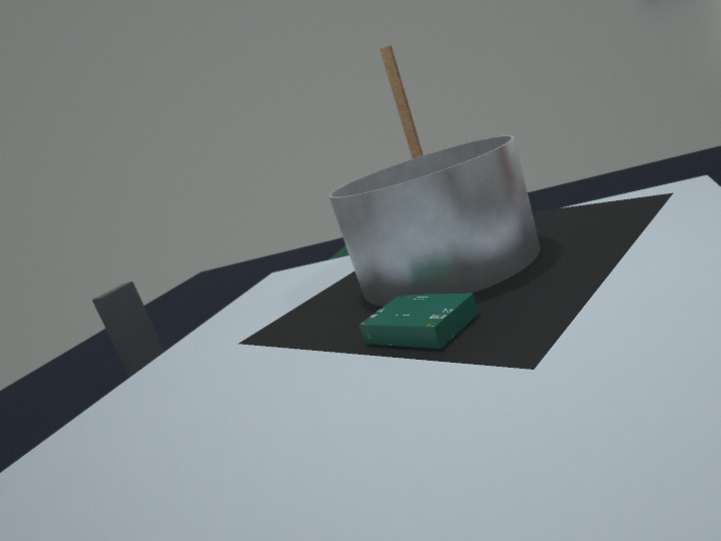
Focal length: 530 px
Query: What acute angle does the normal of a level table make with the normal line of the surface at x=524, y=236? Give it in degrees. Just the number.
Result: 89
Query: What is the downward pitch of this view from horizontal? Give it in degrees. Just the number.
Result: 15
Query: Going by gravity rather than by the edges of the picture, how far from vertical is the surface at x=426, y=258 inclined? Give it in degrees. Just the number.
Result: 1
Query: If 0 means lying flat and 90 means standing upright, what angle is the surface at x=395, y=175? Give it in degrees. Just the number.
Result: 90
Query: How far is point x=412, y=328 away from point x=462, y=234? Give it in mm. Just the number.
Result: 143
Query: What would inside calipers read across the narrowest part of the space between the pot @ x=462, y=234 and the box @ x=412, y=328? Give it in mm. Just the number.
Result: 18
